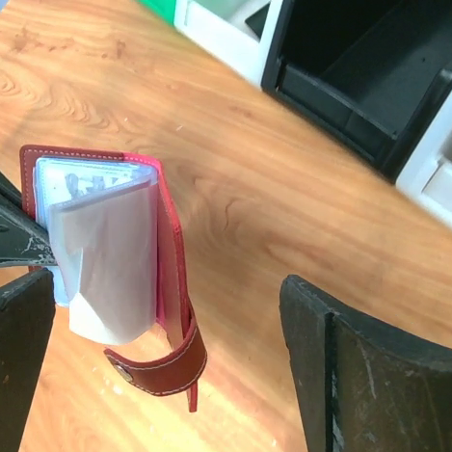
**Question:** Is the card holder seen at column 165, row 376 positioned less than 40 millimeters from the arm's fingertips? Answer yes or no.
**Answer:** No

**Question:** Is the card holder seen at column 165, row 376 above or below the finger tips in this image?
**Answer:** Below

